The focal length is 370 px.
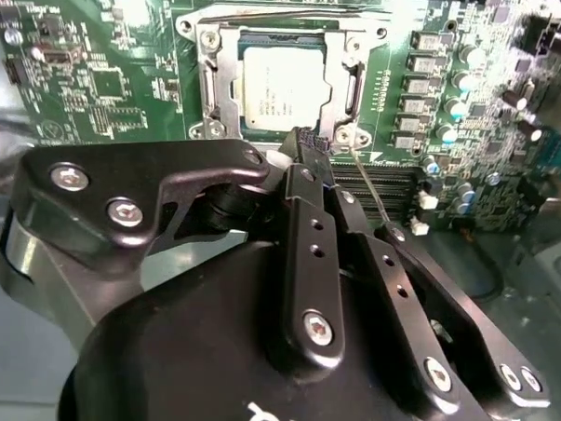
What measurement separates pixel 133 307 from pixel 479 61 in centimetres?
18.8

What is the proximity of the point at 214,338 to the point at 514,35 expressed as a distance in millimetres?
196

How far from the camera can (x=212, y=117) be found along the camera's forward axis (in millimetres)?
197

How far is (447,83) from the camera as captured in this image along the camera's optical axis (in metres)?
0.188

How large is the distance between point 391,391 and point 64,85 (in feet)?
0.687

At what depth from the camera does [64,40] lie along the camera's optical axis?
179 mm

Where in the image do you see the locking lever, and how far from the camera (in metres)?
(371, 189), 0.219 metres

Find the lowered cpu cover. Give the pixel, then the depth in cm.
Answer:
[218,72], 18.1 cm

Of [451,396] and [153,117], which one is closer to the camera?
[451,396]

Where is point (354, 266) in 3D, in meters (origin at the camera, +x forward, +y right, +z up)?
(0.103, 0.021, -0.016)

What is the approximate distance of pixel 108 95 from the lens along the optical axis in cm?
19.6

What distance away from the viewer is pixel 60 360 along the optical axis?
0.163 m

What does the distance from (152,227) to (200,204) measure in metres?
0.039

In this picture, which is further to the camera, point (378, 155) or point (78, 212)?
point (378, 155)

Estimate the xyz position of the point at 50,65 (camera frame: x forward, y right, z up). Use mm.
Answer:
(187, -120, 75)

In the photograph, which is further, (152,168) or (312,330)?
(152,168)

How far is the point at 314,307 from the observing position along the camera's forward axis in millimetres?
72

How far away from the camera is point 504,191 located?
22.6 centimetres

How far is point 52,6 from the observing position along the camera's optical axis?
171mm
